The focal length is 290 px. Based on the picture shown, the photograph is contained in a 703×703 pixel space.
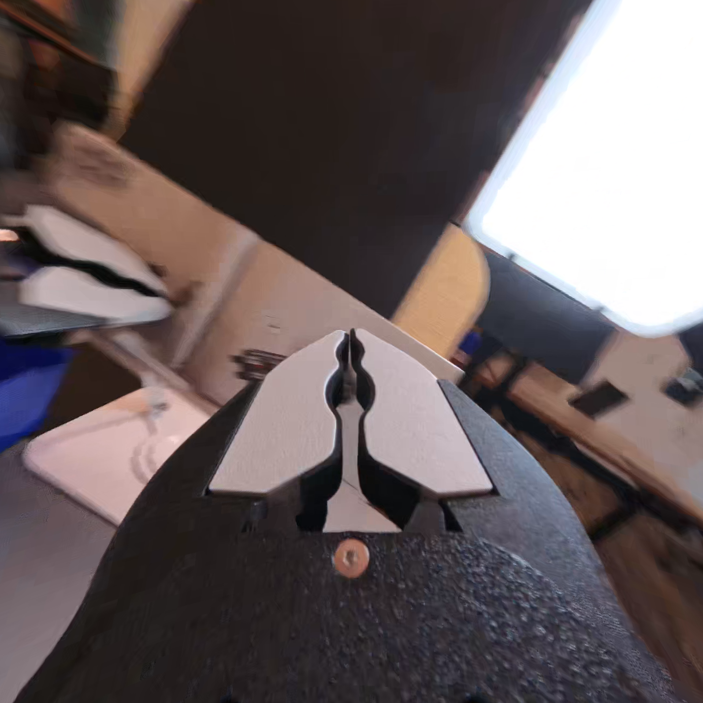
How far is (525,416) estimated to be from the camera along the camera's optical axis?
59.67 inches

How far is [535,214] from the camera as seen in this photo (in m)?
0.27

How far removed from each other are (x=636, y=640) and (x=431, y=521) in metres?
0.03

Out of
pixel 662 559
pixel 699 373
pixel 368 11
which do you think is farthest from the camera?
pixel 662 559

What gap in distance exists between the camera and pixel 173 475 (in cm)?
6.7

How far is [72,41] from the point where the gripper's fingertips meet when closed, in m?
3.68

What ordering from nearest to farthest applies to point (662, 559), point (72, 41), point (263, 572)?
point (263, 572), point (72, 41), point (662, 559)

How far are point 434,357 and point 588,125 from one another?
20.0 centimetres

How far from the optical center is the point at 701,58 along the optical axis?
177 mm

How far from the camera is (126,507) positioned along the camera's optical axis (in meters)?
0.28

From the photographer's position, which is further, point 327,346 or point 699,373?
point 699,373

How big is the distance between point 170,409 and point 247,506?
0.41 m

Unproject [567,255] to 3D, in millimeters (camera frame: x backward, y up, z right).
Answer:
(-284, 92, 208)

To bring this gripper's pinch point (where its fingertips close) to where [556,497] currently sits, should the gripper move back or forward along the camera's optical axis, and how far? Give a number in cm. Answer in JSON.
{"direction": "back", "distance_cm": 8.1}

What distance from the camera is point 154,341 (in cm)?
23.8

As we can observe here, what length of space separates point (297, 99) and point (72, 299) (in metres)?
0.21

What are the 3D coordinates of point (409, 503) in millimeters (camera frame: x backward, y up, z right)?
(-67, -35, 13)

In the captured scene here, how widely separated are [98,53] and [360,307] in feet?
20.86

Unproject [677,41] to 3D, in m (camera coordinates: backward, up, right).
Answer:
(-0.178, 0.187, 0.196)

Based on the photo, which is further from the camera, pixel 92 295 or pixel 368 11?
pixel 368 11

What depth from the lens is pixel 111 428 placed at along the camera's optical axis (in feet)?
1.11

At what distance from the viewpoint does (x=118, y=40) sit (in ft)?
12.62

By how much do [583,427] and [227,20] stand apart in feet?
6.50

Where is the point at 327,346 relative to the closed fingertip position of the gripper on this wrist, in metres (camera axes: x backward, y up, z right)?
(0.031, -0.007, -0.009)

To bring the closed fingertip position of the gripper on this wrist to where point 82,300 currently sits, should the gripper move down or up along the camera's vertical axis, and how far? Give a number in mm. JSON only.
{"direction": "up", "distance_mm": 23}

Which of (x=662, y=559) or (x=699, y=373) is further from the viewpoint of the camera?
(x=662, y=559)

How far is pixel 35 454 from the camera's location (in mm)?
281
